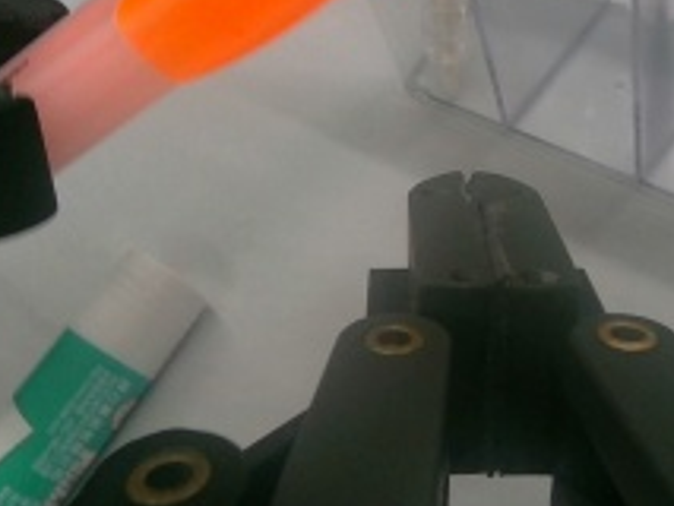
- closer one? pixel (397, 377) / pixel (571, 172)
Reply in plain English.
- The nearer one is pixel (397, 377).
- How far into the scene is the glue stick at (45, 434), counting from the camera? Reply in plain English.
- It's 17.1 centimeters away.
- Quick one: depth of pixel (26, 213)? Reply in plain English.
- Depth: 10.7 centimeters.
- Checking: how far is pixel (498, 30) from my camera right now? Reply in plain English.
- That's 16.1 centimeters.
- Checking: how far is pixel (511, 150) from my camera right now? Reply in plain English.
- 19.1 centimeters, roughly.
